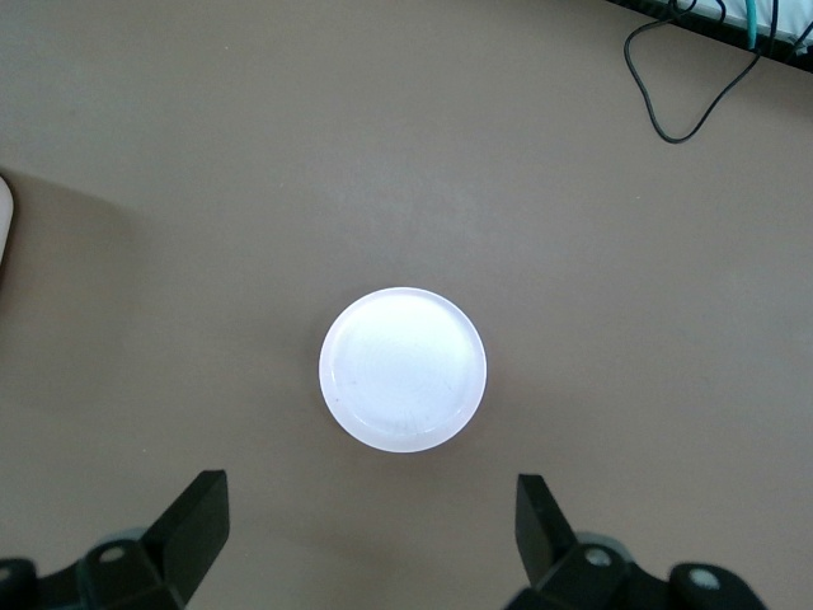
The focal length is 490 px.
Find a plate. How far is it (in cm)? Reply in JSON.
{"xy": [402, 361], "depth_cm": 55.8}
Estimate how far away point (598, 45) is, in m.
0.540
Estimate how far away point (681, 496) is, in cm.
56.7
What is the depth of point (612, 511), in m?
0.570
